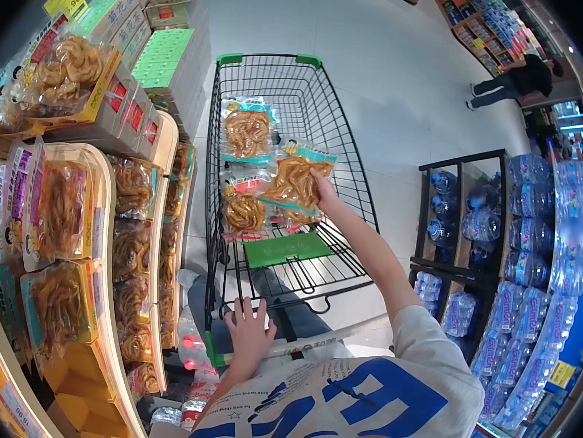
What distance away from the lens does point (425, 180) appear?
182.9 cm

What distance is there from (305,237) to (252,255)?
20.8cm

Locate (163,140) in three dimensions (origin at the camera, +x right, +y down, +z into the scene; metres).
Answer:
(-0.482, -0.303, 0.708)

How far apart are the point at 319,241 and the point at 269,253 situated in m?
0.18

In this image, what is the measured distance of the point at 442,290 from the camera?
1.39 meters

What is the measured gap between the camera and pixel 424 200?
72.29 inches

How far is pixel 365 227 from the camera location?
471 mm

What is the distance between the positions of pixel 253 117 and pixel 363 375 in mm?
815

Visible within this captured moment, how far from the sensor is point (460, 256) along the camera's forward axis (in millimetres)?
1305

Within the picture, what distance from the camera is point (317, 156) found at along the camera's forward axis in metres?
0.66

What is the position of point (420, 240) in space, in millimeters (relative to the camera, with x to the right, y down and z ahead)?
(1174, 174, 1778)

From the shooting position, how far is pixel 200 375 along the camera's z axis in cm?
105.5

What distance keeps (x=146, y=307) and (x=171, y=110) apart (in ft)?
2.78

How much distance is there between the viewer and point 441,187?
1.67 metres

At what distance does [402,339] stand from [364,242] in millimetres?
244

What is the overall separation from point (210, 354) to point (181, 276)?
0.88 m

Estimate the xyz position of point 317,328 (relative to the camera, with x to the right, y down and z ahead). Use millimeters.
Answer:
(74, 304, 571)

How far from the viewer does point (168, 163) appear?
723 mm
